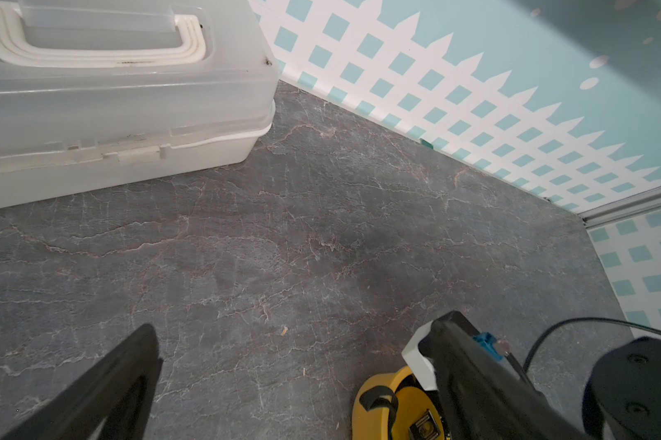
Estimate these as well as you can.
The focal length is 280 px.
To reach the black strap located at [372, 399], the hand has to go right.
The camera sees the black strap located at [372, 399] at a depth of 0.23 m.
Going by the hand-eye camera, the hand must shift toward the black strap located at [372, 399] down.
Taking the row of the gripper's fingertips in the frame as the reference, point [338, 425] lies below it.
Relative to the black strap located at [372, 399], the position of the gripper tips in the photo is higher.
